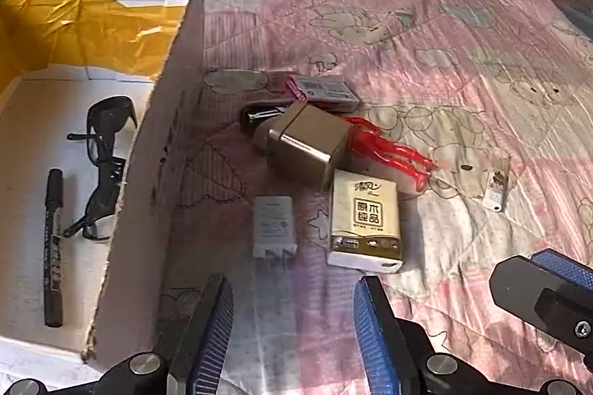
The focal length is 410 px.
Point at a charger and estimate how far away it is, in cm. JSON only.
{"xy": [273, 225], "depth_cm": 29.7}
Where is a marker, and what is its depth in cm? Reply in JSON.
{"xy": [53, 244], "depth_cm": 27.2}
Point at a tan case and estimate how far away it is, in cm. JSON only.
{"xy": [308, 144], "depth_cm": 30.4}
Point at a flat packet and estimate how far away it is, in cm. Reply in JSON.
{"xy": [326, 91], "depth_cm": 38.7}
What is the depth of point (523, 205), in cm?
36.1
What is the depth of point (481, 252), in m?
0.322
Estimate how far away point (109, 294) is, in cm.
15.3
